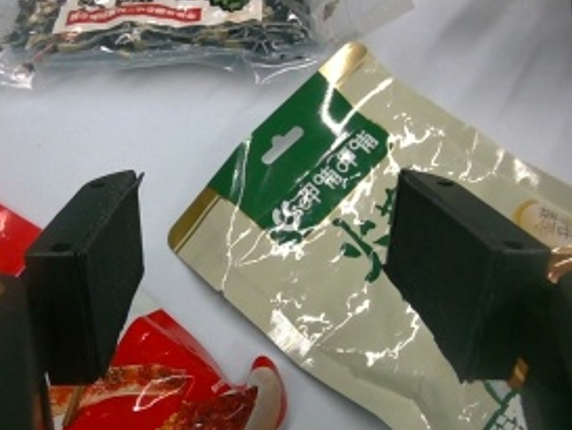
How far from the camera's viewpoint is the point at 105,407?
13.1 cm

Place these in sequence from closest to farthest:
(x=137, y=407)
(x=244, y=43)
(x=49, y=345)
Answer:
(x=49, y=345) < (x=137, y=407) < (x=244, y=43)

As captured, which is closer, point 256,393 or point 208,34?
point 256,393

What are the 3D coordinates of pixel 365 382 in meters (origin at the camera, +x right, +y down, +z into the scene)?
(0.026, 0.057, 0.155)

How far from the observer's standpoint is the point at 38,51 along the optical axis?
0.235 meters

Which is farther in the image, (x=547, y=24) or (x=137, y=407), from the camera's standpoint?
(x=547, y=24)

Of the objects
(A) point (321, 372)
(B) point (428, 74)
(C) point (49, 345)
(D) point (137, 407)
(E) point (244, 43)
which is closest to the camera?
(C) point (49, 345)

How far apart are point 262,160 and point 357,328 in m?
0.077

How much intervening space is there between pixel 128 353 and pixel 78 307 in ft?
0.251

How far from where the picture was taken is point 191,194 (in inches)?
7.86

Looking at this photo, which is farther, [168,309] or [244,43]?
[244,43]

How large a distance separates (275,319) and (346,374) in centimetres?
3.1

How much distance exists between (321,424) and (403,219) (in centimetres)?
8.1

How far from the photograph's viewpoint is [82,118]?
0.225 m

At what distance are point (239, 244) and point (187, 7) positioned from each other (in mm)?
156

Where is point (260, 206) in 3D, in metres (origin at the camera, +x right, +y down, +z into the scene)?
(-0.011, -0.003, 0.184)

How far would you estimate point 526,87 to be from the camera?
0.254 meters

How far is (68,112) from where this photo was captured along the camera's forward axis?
0.746 feet

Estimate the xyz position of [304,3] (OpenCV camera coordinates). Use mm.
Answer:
(10, -124, 271)

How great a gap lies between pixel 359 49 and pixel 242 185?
0.086 metres

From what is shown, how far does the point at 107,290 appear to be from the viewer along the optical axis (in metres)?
0.082

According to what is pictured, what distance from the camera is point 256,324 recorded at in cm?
16.4

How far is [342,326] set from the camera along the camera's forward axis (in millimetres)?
166
